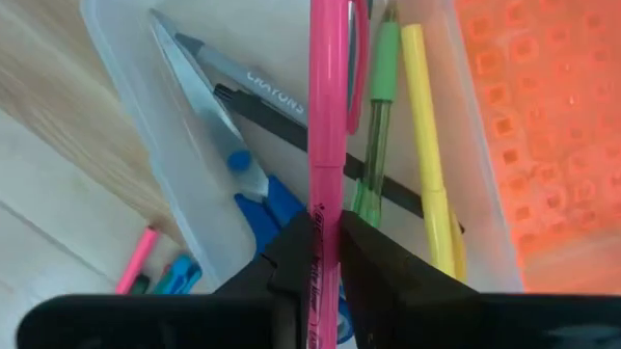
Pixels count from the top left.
> Would light from a torch held at the yellow pen at <446, 243> have to travel right or left across the picture to reach the pink pen at <332, 137>?
left
> If the two objects were slid sideways until they lined up along the camera's line of sight, which would be blocked from view, the yellow pen at <446, 243> or the pink pen at <332, 137>?
the yellow pen
> If the only one of the green marker at <387, 47> and the pink pen at <332, 137> left unmoved is the one nearest the lens, is the pink pen at <332, 137> left unmoved?
yes
> Which half of the frame is the worse place to drop a tool that must not touch the yellow pen at <446, 243>, right or left?
right
